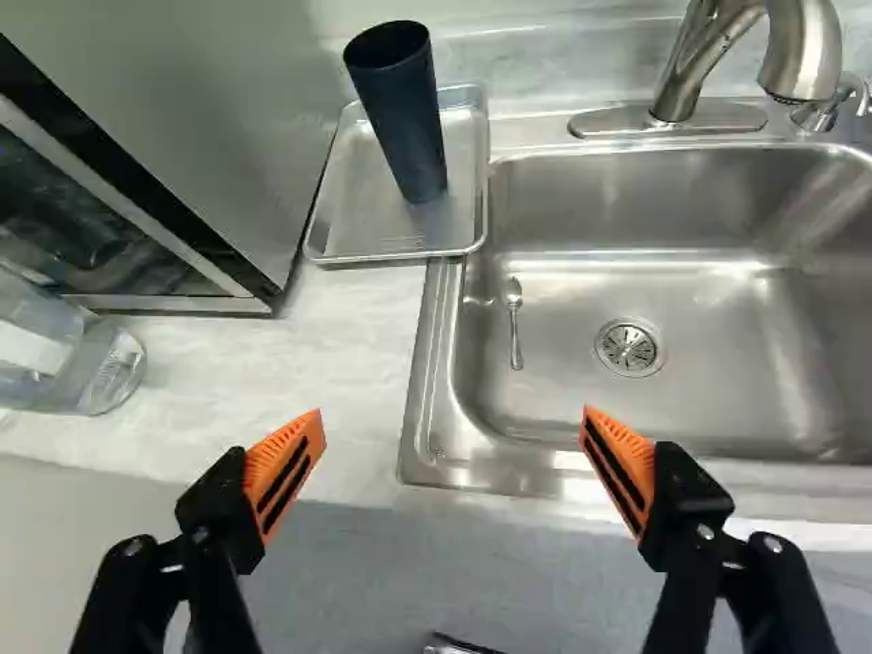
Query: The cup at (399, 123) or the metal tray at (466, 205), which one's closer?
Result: the cup
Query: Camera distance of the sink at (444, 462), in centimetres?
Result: 32.0 cm
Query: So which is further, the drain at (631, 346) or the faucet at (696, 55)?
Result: the drain
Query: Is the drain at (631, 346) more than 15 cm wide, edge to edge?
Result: nope
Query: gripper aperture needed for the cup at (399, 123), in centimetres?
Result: 7.7 cm
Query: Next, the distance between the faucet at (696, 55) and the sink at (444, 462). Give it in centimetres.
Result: 51.6 cm
